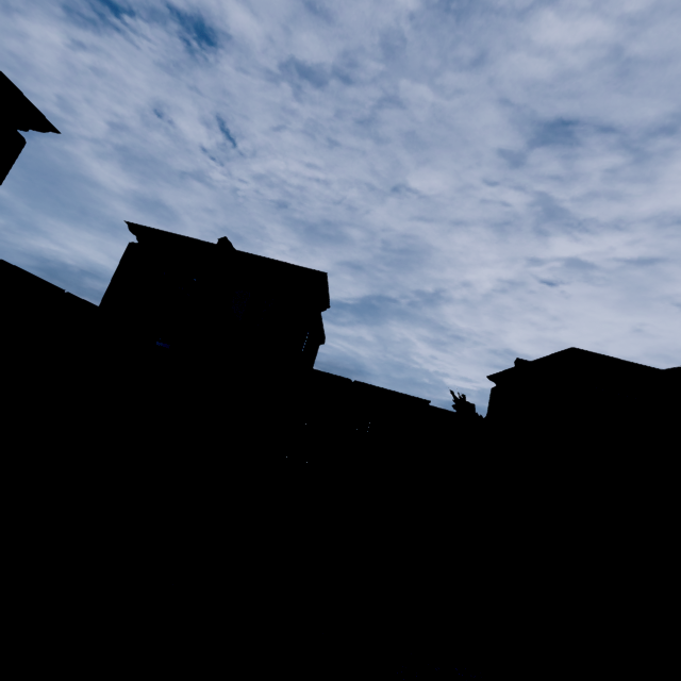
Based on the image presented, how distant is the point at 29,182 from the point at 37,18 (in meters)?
31.9

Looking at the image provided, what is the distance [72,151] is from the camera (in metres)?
77.0

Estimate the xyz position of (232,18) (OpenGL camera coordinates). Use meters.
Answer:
(-24.30, 72.43, -76.62)

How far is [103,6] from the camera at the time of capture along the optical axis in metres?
71.4

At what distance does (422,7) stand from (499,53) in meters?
20.0

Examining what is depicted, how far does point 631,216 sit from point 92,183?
124045 mm

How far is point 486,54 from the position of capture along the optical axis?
77.5m

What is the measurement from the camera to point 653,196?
245 ft

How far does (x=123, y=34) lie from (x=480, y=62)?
79370 mm

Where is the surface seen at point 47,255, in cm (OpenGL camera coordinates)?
(-6715, 1938, -7800)

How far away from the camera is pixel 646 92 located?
7181 cm

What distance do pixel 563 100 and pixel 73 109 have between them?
10912cm

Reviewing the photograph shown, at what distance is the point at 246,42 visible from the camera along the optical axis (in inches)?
3098

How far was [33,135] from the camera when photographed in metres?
73.9

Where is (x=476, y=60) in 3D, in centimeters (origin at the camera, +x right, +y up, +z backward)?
(3118, 6443, -7825)

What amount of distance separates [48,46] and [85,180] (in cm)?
2552

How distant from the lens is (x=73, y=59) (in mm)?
72812

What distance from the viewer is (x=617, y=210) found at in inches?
3066
